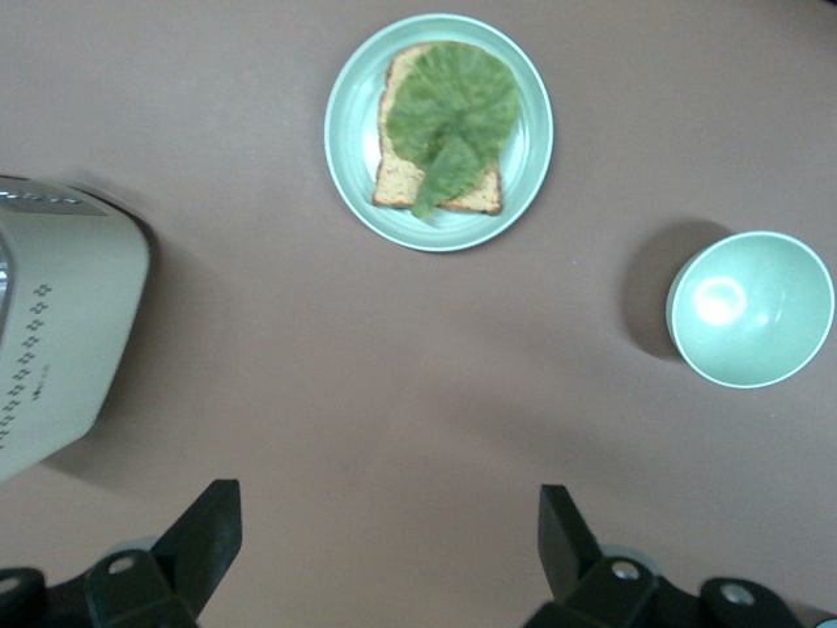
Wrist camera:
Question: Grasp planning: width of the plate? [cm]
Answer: 20

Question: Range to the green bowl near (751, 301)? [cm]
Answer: 47

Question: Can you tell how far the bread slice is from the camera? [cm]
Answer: 45

